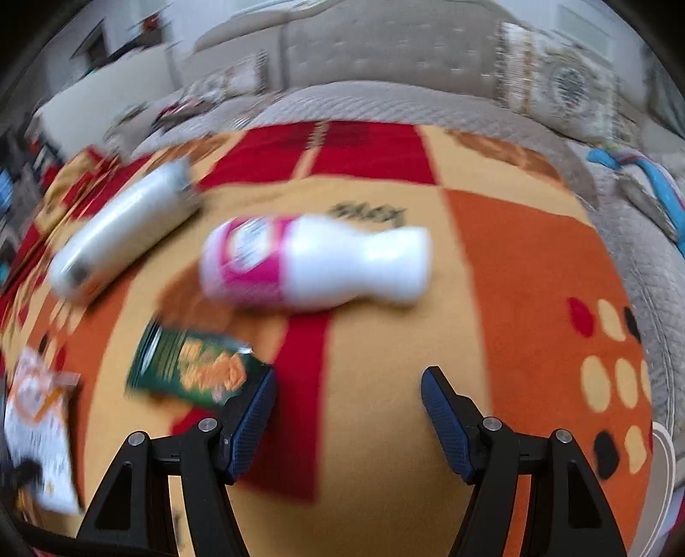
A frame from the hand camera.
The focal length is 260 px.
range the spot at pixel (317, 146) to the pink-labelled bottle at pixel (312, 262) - 23 cm
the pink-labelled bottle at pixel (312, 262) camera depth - 12 cm
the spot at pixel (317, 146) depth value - 27 cm
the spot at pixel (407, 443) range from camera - 11 cm
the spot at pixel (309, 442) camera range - 11 cm
